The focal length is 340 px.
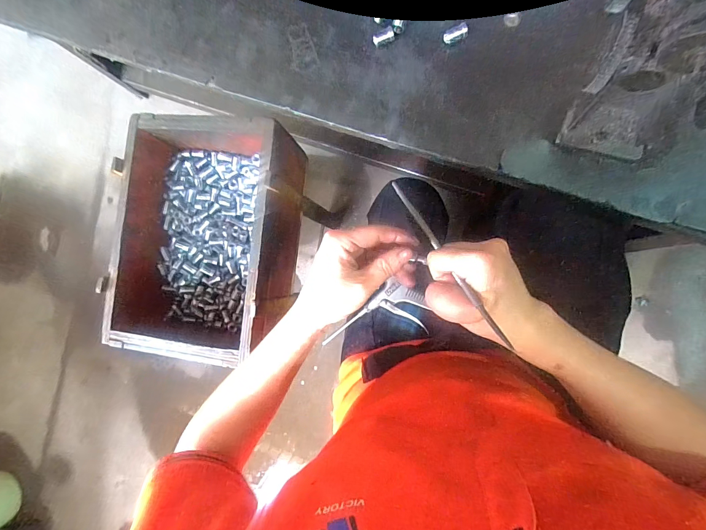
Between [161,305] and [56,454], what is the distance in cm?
104.7

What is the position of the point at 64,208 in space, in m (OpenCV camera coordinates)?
(-1.035, -0.204, 1.229)

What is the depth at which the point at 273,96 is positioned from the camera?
432 millimetres

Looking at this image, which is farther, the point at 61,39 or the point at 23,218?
the point at 23,218

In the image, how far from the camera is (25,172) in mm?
1244

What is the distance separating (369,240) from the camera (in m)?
0.303

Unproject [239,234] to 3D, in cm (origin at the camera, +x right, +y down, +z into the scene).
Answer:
(-20.4, -5.5, 61.8)

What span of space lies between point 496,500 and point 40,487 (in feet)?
5.575

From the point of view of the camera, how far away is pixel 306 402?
103.1 centimetres

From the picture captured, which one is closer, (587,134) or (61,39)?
(587,134)

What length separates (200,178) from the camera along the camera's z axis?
0.603m

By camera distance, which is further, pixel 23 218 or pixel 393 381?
pixel 23 218

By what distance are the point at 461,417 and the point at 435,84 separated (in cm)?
35.7

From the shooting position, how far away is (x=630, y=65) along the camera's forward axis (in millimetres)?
267

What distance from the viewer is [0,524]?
3.804 ft

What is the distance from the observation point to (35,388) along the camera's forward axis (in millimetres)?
1247

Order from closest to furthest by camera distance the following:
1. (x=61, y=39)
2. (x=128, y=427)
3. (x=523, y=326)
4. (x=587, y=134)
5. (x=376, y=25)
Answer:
(x=523, y=326)
(x=587, y=134)
(x=376, y=25)
(x=61, y=39)
(x=128, y=427)

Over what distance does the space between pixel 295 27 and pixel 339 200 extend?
60.0 centimetres

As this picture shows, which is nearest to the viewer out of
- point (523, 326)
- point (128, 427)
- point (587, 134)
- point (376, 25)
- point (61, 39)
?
point (523, 326)

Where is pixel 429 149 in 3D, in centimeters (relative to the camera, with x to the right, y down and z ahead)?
(9.0, -13.6, 40.2)

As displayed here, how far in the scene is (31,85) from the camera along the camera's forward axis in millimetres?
1216

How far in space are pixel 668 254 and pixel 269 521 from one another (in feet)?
3.495

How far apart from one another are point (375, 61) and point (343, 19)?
0.213ft
